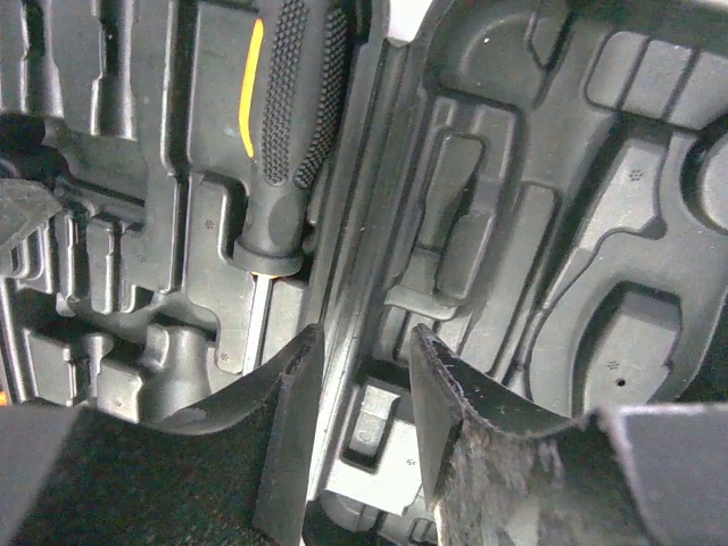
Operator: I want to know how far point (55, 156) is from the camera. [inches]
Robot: about 7.3 inches
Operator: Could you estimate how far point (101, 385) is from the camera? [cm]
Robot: about 20.8 centimeters
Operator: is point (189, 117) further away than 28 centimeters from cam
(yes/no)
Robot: no
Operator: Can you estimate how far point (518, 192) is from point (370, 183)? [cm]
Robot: about 5.1 centimeters
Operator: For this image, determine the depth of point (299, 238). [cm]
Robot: about 16.2 centimeters
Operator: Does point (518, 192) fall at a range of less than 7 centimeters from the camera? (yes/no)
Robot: no
